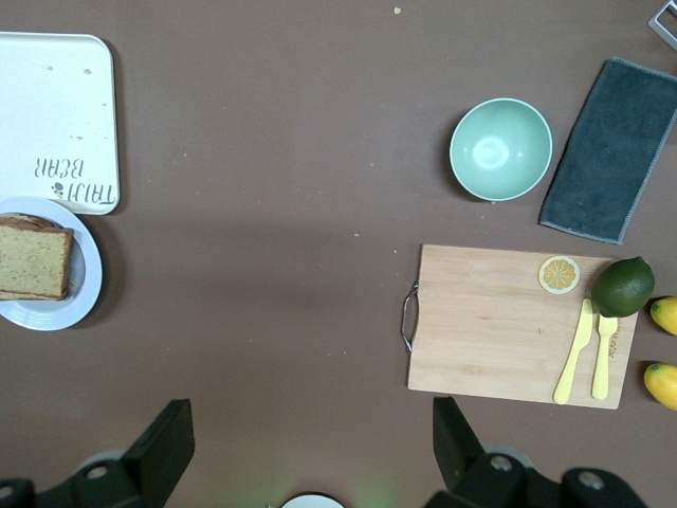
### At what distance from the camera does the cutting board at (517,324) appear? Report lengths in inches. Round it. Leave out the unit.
24

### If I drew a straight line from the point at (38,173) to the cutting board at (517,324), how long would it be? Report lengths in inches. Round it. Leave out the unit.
31

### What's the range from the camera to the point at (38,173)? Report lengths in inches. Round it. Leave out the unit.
26

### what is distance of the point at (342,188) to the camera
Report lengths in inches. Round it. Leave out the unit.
24

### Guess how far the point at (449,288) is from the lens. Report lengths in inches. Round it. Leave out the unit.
24

